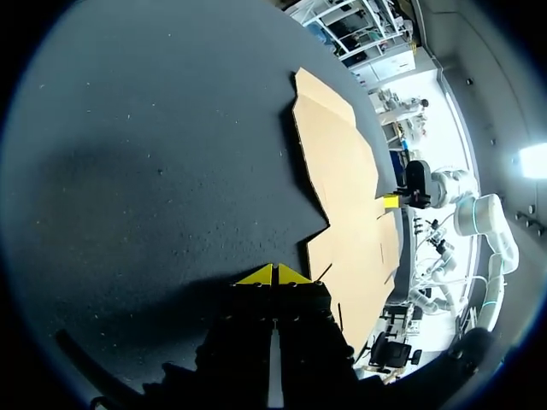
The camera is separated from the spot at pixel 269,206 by 11.6 cm.
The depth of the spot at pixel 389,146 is 349.3 cm.
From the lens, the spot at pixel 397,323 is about 352.5 cm away.
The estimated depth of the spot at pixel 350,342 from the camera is 16.7 cm.
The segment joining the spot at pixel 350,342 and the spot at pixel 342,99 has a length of 36.8 cm.
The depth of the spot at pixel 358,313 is 19.1 cm.
